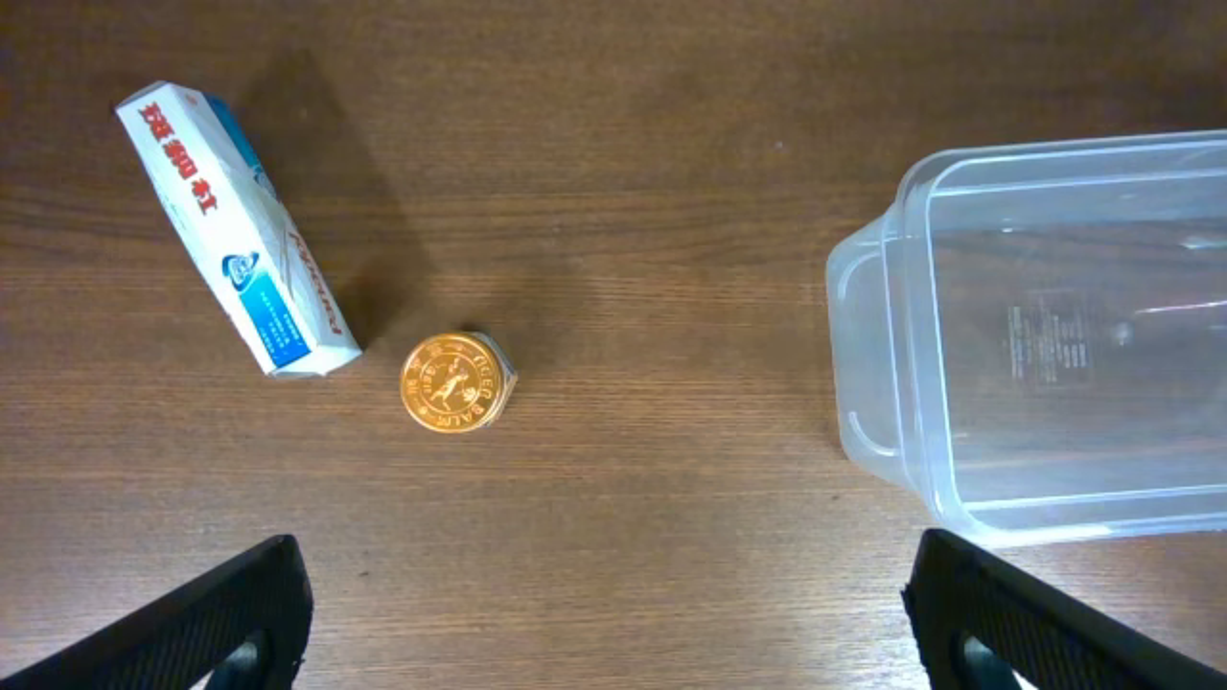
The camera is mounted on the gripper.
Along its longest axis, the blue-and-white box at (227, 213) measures 5 inches.
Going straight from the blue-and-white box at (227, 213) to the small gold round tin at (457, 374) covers 4 inches.
